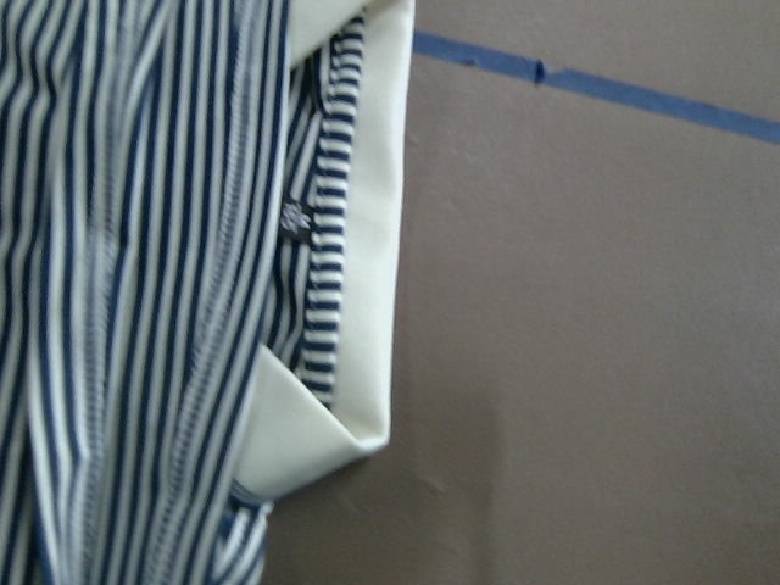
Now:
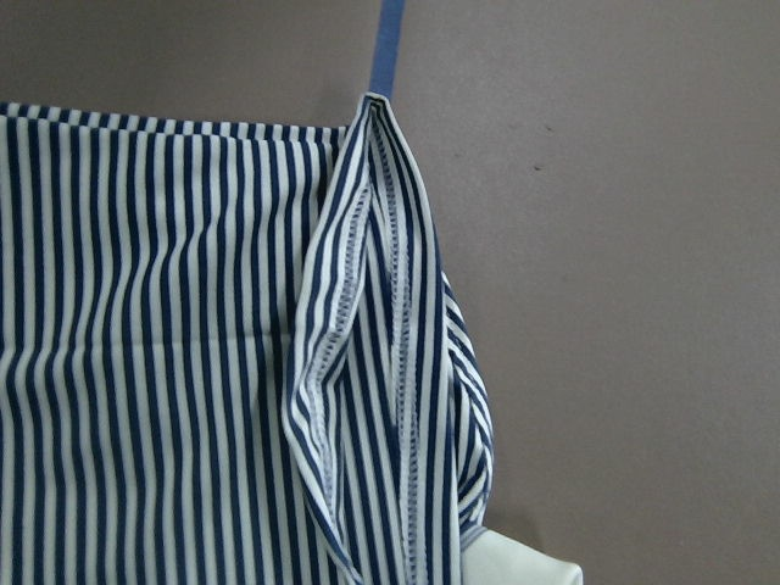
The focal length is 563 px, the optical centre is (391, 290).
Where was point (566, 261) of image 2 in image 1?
out of view
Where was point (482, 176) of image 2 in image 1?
out of view
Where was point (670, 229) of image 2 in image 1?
out of view
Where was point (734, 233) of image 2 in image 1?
out of view
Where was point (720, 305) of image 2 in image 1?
out of view
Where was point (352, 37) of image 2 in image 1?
out of view
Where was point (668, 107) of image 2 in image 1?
out of view
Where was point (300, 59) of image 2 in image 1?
out of view
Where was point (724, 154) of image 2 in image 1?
out of view
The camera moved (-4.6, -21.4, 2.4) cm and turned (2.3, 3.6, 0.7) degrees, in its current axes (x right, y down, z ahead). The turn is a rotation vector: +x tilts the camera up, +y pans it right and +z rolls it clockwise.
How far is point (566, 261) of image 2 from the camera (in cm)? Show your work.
Same point in image 1: out of view, so can't triangulate
Depth by eye: about 24.3 cm
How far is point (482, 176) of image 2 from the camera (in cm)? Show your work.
Same point in image 1: out of view, so can't triangulate
Depth by eye: about 24.2 cm
